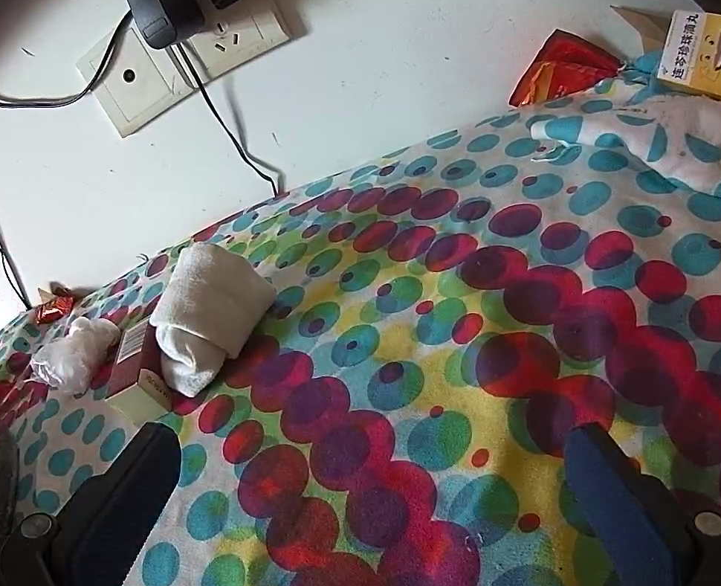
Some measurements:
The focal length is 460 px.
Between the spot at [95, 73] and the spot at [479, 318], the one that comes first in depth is the spot at [479, 318].
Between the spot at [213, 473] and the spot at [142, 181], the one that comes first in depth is the spot at [213, 473].
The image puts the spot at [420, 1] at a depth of 276 mm.
